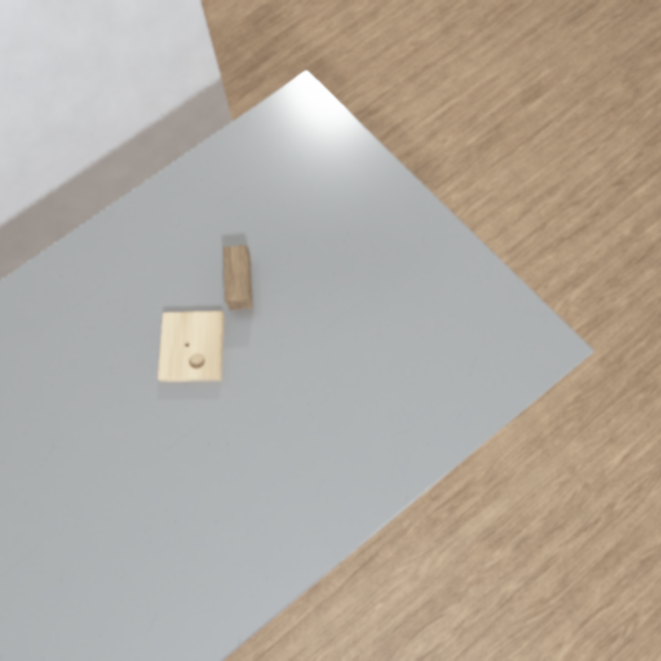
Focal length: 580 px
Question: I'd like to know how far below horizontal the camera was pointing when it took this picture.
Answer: 71 degrees

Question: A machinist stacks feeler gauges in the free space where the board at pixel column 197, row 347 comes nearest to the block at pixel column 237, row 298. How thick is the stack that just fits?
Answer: 8 mm

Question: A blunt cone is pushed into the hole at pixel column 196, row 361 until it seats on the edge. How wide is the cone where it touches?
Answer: 18 mm

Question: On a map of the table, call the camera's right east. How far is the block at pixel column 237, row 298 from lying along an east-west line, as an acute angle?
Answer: 85 degrees

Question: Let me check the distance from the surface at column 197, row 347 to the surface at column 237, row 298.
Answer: 72 mm

